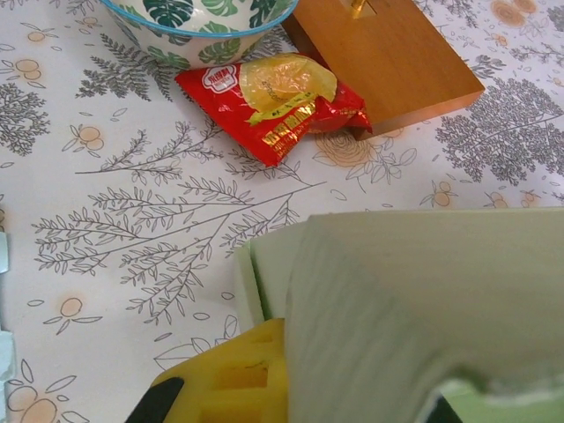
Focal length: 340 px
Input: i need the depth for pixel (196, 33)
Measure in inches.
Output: Approximately 6.4 inches
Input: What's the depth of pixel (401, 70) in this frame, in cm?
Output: Approximately 24.9 centimeters
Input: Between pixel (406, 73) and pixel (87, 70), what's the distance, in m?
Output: Approximately 0.214 meters
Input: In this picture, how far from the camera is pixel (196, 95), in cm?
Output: Approximately 19.8 centimeters
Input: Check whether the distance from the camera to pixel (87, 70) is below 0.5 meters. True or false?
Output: True
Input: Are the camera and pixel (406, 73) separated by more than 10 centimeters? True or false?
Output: True
